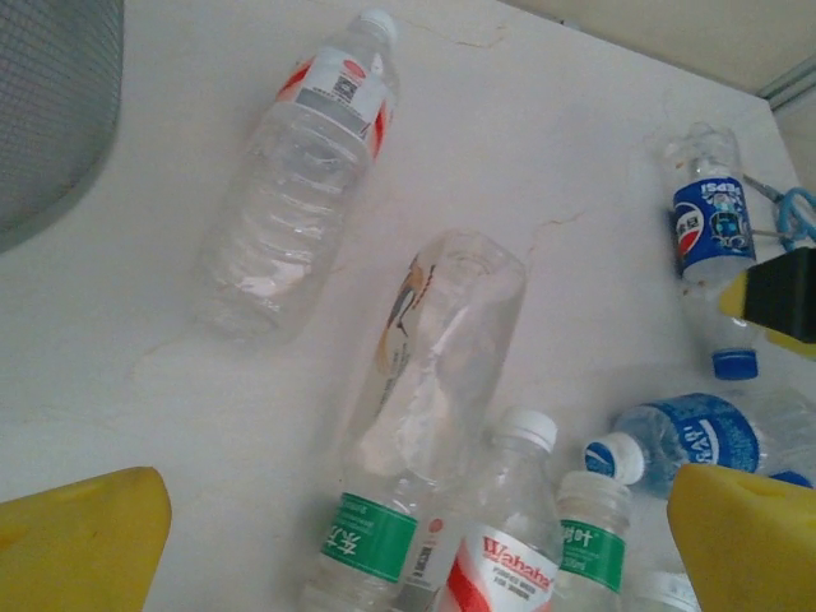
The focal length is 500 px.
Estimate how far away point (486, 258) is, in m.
0.266
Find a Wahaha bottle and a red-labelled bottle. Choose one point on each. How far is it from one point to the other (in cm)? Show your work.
Wahaha bottle: at (510, 561), depth ≈ 22.1 cm
Red-labelled bottle: at (300, 179), depth ≈ 23.9 cm
Offset in the image plane ≈ 19.9 cm
Depth offset = 23.9 - 22.1 = 1.8 cm
Straight-line distance = √(offset in the image plane² + depth offset²) = √(19.9² + 1.8²) = 20.0 cm
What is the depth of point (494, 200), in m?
0.377
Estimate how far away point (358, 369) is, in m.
0.286
